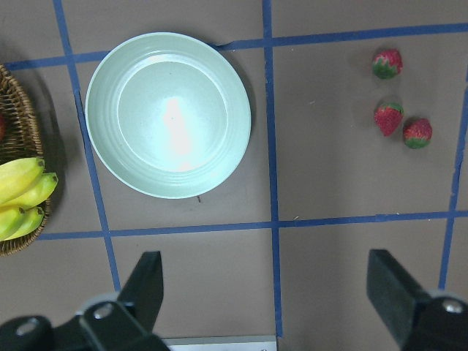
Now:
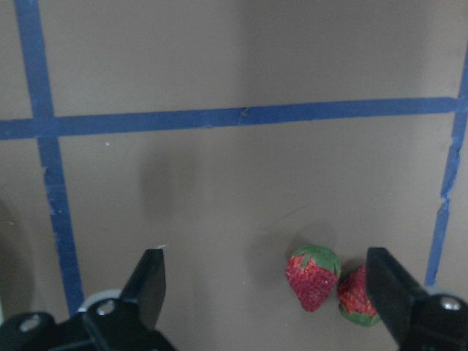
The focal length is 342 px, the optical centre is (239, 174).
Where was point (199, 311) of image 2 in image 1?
[327, 140]
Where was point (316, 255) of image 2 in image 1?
[390, 104]
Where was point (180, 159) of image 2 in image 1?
[323, 56]
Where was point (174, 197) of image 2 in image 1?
[319, 76]
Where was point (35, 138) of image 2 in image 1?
[263, 47]
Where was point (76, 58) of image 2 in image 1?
[283, 11]
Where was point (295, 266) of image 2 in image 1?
[379, 111]
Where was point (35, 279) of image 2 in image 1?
[255, 115]
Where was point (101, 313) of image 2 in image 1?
on the gripper
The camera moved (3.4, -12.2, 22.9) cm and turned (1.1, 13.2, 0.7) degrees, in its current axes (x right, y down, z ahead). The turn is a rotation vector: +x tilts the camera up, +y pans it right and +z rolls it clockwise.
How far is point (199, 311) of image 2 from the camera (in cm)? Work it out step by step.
Same point in image 1: (327, 140)
Lens distortion: small
Corrected for the turn = (327, 140) rotated by (-1.1, -13.2, -0.7) degrees = (246, 147)
Disparity in y = 147 - 311 = -164 px
Pixels from centre = 147 - 174 = -27 px
Depth = (focal length * move down - pixels from centre * move ahead) / disparity = (342 * (-12.2) - (-27) * 22.9) / (-164) = (-4172.4 - (-618.3)) / (-164) = -3554.1 / (-164) = 21.7 cm
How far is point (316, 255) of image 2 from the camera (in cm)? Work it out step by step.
Same point in image 1: (390, 104)
Lens distortion: small
Corrected for the turn = (390, 104) rotated by (-1.1, -13.2, -0.7) degrees = (302, 114)
Disparity in y = 114 - 255 = -141 px
Pixels from centre = 114 - 174 = -60 px
Depth = (focal length * move down - pixels from centre * move ahead) / disparity = (342 * (-12.2) - (-60) * 22.9) / (-141) = (-4172.4 - (-1374)) / (-141) = -2798.4 / (-141) = 19.8 cm
